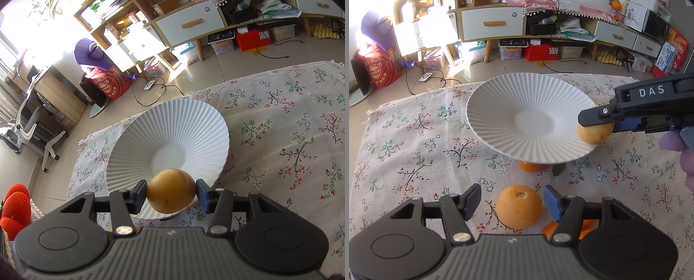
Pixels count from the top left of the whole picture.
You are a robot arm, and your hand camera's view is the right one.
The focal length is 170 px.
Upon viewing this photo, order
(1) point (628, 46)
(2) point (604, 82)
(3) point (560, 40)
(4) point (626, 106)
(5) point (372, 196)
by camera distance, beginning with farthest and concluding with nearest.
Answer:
1. (1) point (628, 46)
2. (3) point (560, 40)
3. (2) point (604, 82)
4. (5) point (372, 196)
5. (4) point (626, 106)

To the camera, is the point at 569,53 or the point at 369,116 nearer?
the point at 369,116

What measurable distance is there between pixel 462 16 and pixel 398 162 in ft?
2.981

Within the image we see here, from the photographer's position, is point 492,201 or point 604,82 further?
point 604,82

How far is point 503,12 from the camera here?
77.7cm

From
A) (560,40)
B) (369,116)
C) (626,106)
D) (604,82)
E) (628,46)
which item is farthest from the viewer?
(628,46)

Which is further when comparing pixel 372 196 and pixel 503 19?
pixel 503 19

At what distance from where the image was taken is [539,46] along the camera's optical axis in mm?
1028

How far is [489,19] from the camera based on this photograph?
2.605 ft

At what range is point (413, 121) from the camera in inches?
10.44

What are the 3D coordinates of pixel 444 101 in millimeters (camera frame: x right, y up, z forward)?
(-149, 77, 304)

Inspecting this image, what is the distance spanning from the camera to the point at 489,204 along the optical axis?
0.654 feet

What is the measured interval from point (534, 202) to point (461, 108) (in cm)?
21.9

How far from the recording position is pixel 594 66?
3.851 ft

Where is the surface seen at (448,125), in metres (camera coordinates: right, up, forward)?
(-0.126, 0.027, 0.273)

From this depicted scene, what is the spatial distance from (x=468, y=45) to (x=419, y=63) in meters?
0.345

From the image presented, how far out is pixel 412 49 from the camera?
0.769 m

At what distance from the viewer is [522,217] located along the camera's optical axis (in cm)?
14.6

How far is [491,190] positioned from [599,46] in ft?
5.134

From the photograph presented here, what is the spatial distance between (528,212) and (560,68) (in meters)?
1.112

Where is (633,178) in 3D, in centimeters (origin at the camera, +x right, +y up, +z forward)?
(18.3, -6.0, 22.8)

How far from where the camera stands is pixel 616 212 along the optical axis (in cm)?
7.9

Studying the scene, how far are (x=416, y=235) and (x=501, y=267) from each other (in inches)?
1.47
